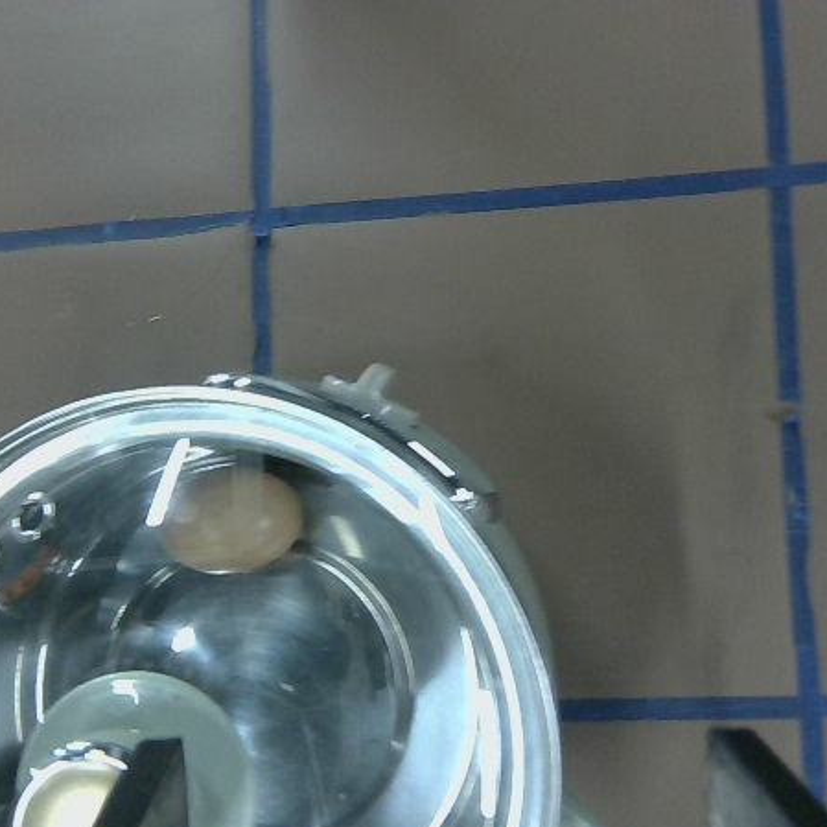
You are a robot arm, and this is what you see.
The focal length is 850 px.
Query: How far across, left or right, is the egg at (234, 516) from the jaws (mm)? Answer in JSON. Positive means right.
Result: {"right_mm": -69}
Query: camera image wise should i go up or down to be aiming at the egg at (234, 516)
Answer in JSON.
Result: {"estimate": "up"}
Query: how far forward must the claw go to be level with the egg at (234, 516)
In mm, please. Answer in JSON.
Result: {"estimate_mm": 183}
